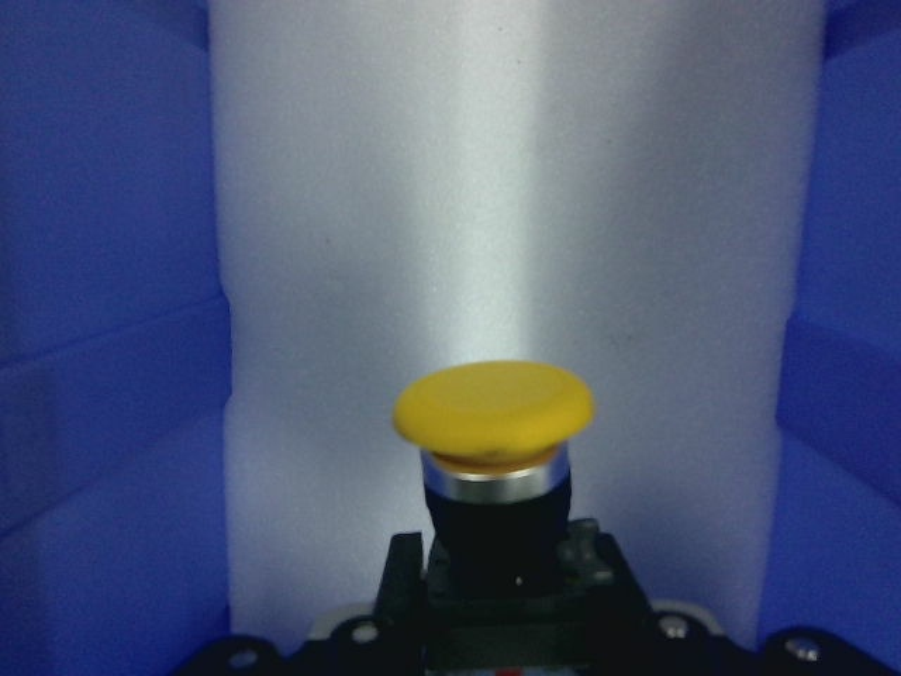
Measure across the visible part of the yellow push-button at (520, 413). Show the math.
Physical size ≈ 4.0 cm
Opposite edges: (394, 413), (591, 413)
Apparent size = 591 - 394 = 197 px
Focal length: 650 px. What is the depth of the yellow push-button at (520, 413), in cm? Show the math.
Depth = focal length * physical size / apparent size = 650 * 4.0 / 197 = 13.2 cm
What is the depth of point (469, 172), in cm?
19.6
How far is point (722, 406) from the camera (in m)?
0.20
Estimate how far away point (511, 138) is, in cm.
19.3
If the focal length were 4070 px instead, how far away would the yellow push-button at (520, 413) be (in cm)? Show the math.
Depth = focal length * physical size / apparent size = 4070 * 4.0 / 197 = 82.6 cm
